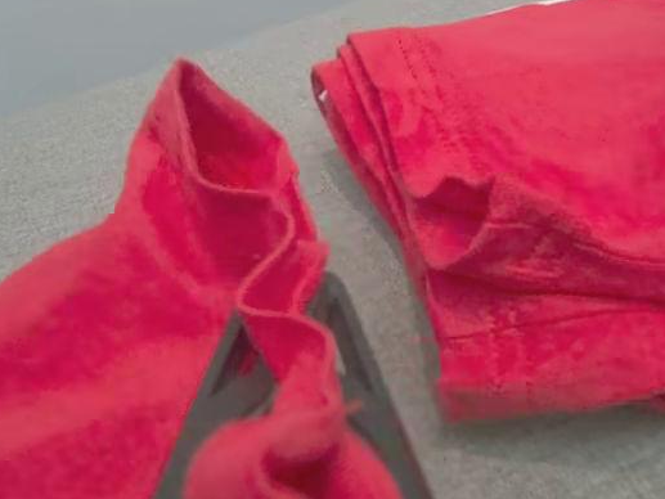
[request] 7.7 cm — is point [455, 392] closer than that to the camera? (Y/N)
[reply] N
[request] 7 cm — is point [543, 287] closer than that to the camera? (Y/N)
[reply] N
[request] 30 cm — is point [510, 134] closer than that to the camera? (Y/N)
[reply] Y
